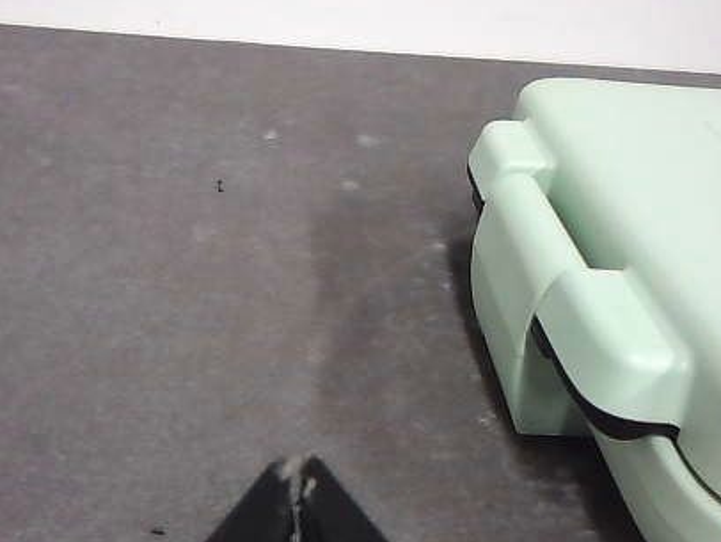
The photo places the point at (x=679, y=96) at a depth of 38.4 centimetres.
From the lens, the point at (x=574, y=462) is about 29.8 centimetres away.
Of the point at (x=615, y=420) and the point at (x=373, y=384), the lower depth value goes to the point at (x=615, y=420).
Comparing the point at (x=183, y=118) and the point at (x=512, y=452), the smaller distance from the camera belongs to the point at (x=512, y=452).
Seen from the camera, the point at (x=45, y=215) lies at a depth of 40.2 centimetres.
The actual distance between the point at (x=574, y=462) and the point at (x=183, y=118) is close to 34.9 centimetres.
